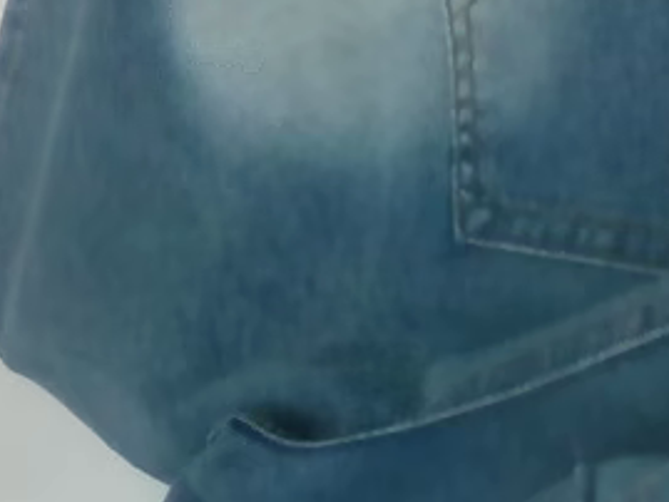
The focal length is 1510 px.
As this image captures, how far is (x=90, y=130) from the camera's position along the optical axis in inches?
18.84

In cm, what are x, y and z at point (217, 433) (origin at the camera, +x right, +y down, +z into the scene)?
(-3.1, 4.8, 40.0)

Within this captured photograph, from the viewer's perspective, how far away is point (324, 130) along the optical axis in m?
0.40

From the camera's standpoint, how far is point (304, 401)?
384 mm

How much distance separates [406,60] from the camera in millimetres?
381

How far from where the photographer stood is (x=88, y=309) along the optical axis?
461mm

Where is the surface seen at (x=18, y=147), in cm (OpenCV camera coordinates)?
(-10.6, -3.4, 52.4)

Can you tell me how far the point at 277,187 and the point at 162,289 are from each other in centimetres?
5.2

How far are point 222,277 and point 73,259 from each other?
74 millimetres

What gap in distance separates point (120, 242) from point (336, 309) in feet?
0.32

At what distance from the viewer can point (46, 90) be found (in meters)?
0.52

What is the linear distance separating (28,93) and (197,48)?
4.18 inches

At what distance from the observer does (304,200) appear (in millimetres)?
400

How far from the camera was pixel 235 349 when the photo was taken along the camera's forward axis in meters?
0.41

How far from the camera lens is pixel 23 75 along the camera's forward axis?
1.746 feet

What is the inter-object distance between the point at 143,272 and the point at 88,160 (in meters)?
0.05

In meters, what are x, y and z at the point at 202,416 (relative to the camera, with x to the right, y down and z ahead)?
(-0.036, 0.045, 0.411)
